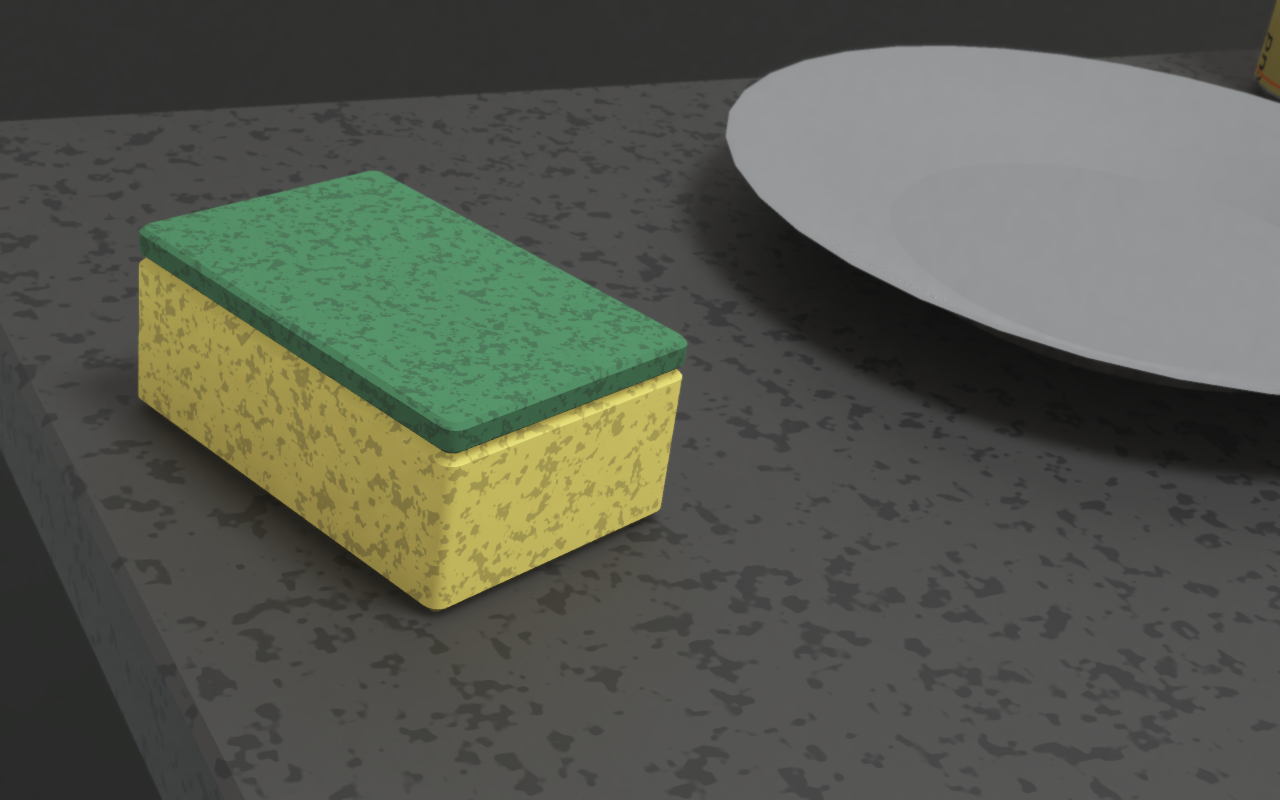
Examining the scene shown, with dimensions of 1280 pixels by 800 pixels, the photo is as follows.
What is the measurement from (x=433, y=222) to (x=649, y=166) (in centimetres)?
15.8

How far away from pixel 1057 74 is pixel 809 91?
9.5 centimetres

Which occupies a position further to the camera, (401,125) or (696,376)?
(401,125)

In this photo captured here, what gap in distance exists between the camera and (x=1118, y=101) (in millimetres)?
582

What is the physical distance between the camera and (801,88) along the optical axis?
1.769ft

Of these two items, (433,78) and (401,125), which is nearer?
(401,125)

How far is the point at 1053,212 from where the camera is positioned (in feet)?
1.73

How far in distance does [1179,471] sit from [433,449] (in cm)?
18.1

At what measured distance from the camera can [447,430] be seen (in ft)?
1.01

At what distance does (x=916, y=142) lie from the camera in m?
0.55

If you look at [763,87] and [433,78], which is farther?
[433,78]

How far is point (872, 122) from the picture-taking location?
54.6 centimetres

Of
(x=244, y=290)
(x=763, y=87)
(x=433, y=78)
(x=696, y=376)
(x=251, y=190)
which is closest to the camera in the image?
(x=244, y=290)

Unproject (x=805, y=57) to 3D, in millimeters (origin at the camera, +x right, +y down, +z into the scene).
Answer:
(86, -178, 973)

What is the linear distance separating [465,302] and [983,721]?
0.12 m

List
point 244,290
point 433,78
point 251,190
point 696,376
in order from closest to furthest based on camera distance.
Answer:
point 244,290 → point 696,376 → point 251,190 → point 433,78

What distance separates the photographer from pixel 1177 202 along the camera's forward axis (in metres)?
0.55

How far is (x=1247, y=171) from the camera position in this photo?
0.56 metres

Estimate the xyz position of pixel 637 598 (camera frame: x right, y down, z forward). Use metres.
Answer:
(0.000, 0.036, 0.340)

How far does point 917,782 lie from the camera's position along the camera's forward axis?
30.5 cm

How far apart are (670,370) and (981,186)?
21.9 centimetres

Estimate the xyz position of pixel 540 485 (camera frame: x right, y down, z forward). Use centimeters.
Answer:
(-1.8, 1.5, 33.1)

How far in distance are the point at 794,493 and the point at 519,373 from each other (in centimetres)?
7.9
